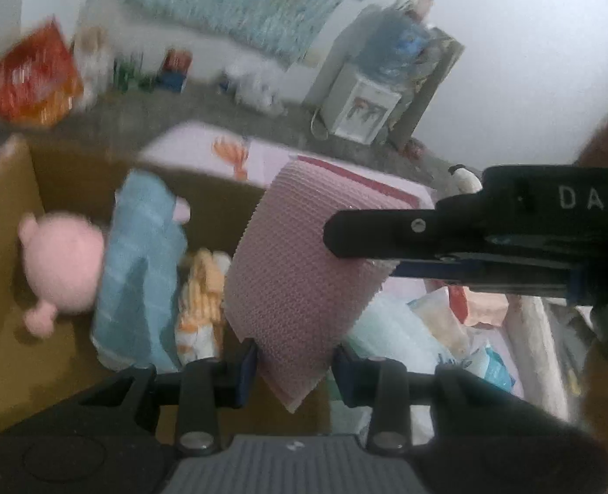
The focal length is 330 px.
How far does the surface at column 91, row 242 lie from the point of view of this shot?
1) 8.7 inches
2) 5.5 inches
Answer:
1
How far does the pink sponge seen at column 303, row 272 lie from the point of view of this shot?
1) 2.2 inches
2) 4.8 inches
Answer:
2
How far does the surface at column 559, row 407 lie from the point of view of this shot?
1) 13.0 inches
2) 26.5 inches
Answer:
1
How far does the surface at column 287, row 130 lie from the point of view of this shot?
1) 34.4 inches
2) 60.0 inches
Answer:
2
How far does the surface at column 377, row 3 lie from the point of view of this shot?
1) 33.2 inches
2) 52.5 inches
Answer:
2
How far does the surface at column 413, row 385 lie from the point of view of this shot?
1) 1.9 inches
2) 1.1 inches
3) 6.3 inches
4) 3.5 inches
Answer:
4
